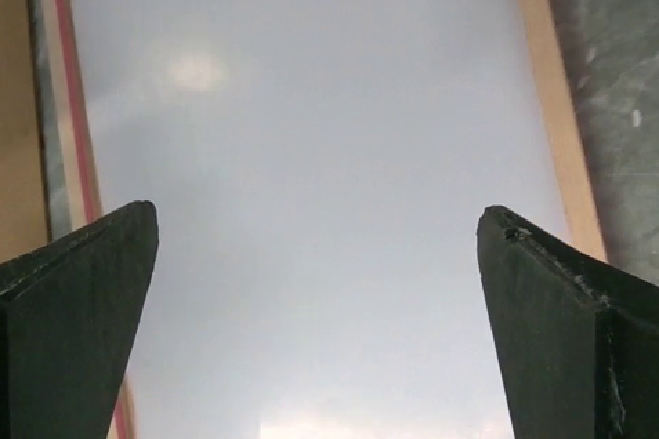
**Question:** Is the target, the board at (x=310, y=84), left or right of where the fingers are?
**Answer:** left

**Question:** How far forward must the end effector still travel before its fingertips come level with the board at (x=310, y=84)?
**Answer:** 18.3 cm

